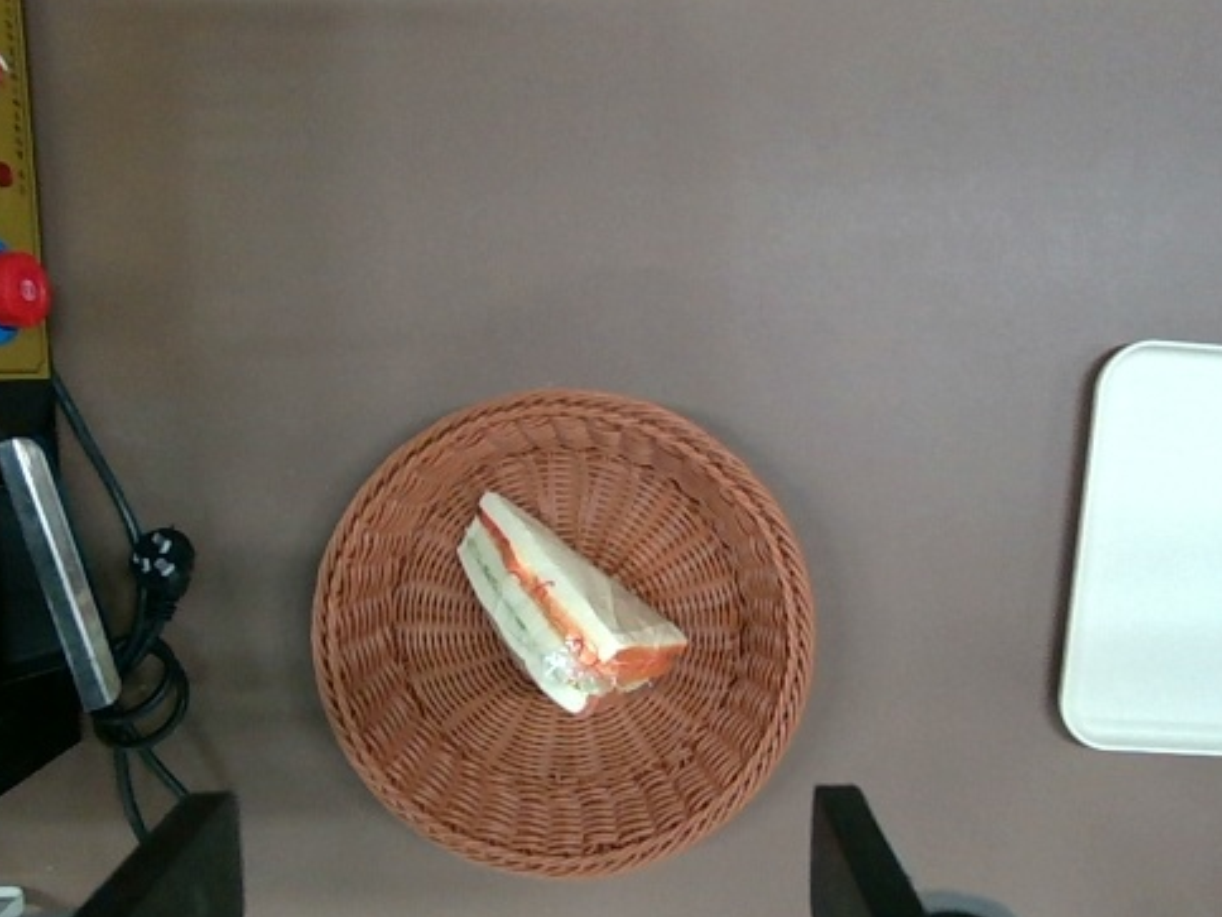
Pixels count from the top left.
Prompt: Find a sandwich and give the pixel. Answer in JSON.
Response: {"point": [561, 605]}

Prompt: Check whether the camera can see a red button. Answer in JSON.
Response: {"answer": true}

Prompt: How far from the camera would you say the cream tray is? Use cm. Answer in JSON.
Response: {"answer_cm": 63.5}

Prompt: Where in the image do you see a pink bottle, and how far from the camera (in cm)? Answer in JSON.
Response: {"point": null, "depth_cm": null}

Prompt: Does the round reddish-brown wicker basket at (395, 688) measure less than 60 centimetres from side to side? Answer in JSON.
Response: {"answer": true}

